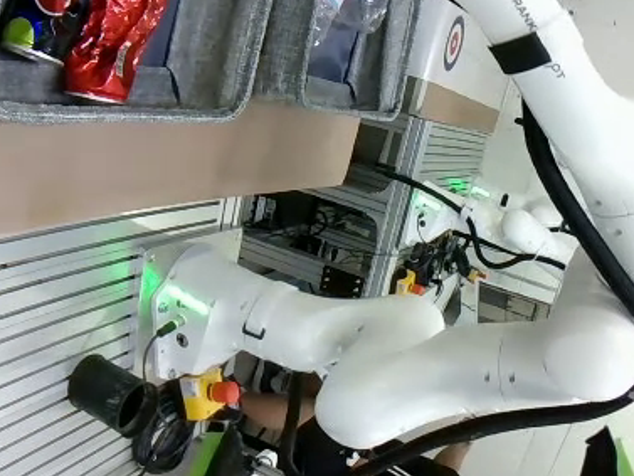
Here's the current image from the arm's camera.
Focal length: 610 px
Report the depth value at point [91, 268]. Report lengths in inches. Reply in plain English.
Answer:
In this image, the depth of point [91, 268] is roughly 29.3 in.
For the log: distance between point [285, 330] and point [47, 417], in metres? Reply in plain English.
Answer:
Point [285, 330] and point [47, 417] are 0.348 m apart.
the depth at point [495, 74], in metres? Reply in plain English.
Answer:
The distance between the lens and point [495, 74] is 2.449 m.
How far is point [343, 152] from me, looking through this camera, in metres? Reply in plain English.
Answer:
Looking through the camera, point [343, 152] is about 0.967 m away.
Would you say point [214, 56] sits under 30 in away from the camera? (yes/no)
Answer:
Yes.
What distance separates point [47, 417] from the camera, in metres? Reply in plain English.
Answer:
From the lens, point [47, 417] is about 0.738 m away.
